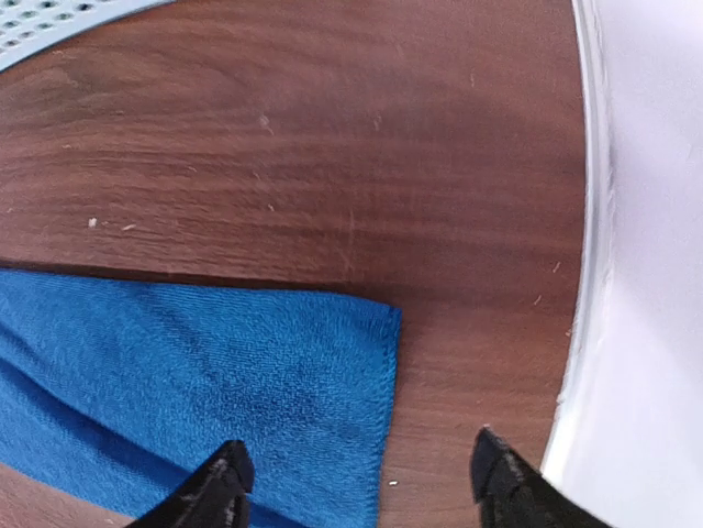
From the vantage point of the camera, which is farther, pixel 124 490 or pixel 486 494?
pixel 124 490

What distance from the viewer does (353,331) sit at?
0.158 metres

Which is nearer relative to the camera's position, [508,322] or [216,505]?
[216,505]

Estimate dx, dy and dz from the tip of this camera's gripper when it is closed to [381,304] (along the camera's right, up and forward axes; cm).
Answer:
(0.9, 3.6, 6.8)

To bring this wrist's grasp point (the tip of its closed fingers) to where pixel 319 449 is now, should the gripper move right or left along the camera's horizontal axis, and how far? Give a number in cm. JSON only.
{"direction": "left", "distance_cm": 1.9}

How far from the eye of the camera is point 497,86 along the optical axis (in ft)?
0.535

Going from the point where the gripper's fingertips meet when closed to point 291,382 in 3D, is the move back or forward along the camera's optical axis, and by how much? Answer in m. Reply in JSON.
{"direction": "forward", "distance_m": 0.065}

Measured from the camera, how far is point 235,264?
0.157m

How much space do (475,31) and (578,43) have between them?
0.226 feet

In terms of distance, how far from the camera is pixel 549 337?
16.3 cm

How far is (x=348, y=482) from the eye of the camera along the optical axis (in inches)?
6.22

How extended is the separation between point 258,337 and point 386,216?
7.6 cm

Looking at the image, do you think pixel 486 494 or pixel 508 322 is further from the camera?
pixel 508 322

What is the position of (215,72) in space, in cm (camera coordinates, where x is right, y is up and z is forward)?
(-6.9, 9.2, 15.7)

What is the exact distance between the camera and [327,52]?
0.159m

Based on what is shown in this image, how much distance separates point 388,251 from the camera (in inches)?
6.30

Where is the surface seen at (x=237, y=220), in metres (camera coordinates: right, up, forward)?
(-0.052, 0.018, 0.157)

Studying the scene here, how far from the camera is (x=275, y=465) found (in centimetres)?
15.6

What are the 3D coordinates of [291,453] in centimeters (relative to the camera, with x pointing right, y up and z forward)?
(-3.1, -8.9, 15.7)

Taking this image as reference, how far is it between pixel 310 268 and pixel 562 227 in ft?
0.403

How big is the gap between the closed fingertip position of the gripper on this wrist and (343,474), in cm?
8.1

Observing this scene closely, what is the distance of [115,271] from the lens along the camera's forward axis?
154mm

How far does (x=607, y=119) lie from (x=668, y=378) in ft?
0.459

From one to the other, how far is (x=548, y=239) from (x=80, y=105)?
256 millimetres
